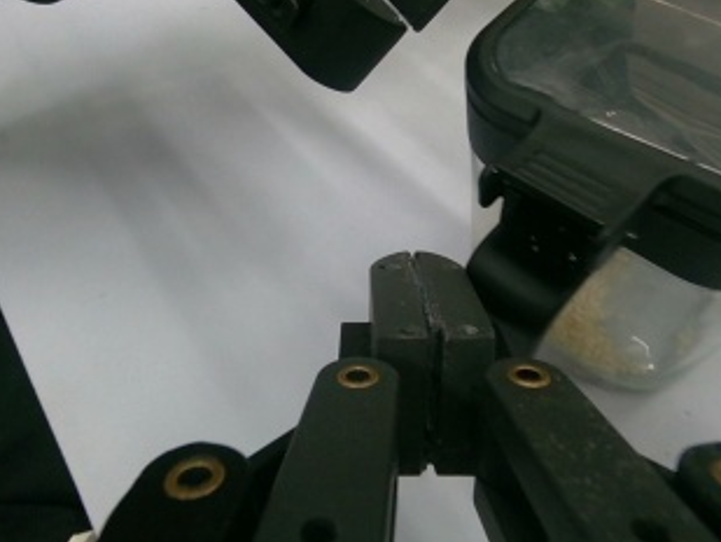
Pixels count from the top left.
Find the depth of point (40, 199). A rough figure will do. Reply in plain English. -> Looking through the camera, point (40, 199) is about 24 centimetres away.
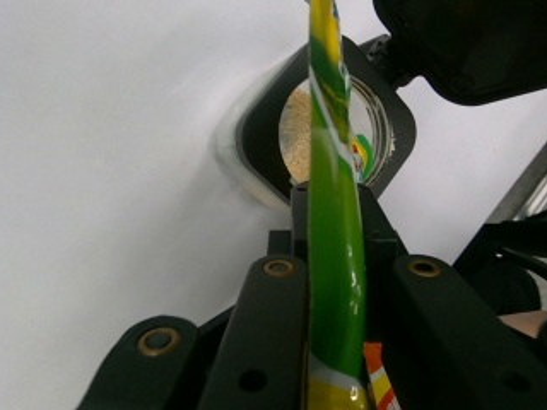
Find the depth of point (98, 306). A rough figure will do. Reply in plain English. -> Looking through the camera, point (98, 306) is about 22 centimetres away.
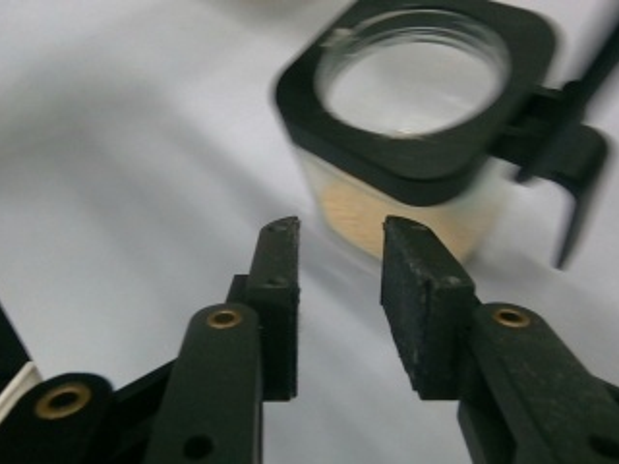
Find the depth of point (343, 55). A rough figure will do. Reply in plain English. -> Looking through the camera, point (343, 55) is about 14 centimetres away.
